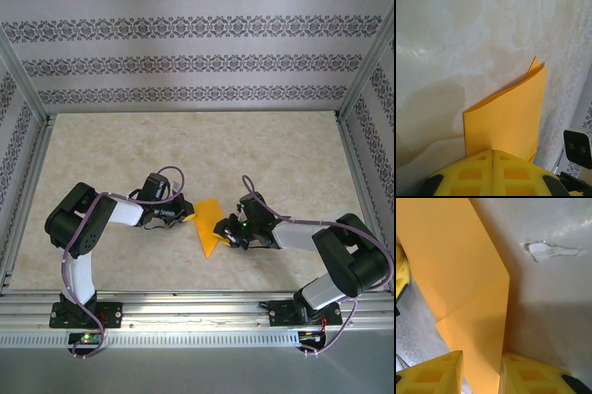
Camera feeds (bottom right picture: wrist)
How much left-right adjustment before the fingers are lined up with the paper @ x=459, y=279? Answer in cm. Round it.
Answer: left: 1
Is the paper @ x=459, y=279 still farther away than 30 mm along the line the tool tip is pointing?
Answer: No.
